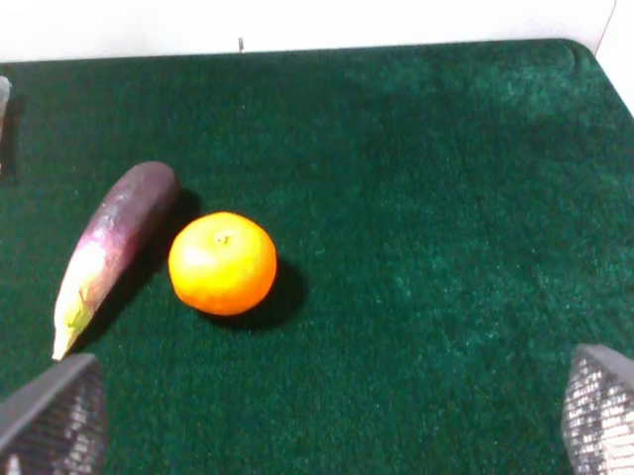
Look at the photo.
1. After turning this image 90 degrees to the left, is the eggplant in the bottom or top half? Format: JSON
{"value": "bottom"}
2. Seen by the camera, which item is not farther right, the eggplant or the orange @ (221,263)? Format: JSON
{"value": "the eggplant"}
